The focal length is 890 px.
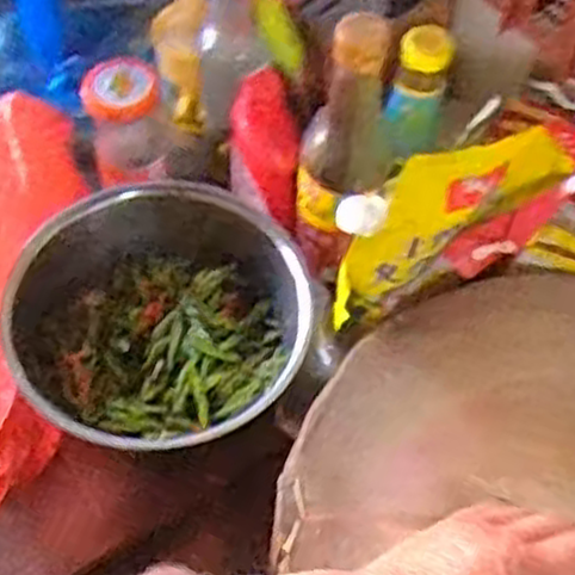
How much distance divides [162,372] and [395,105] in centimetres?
25.7

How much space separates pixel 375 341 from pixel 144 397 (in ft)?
0.59

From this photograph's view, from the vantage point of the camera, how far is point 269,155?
0.69m

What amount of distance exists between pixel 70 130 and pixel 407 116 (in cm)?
28.0

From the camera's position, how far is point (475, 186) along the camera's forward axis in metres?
0.55

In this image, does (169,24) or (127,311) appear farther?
(169,24)

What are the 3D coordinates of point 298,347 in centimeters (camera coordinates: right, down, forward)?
(0.8, 4.3, 62.6)

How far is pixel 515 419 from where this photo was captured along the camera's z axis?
579 millimetres

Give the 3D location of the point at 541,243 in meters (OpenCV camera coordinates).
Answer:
(0.181, -0.028, 0.661)

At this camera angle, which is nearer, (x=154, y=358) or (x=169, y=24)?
(x=154, y=358)

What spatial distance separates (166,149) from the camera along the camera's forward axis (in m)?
0.76

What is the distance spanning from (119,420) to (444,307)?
0.24 metres

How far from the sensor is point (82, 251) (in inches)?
27.41

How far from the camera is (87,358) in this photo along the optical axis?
660 millimetres

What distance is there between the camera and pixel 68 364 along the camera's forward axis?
654 millimetres

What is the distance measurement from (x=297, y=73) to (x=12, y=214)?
0.24 meters

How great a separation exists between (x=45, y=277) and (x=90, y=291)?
0.141 ft

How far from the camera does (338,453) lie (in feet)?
1.85

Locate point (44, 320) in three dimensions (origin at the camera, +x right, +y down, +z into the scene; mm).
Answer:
(-185, 26, 675)

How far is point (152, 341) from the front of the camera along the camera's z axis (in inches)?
26.71
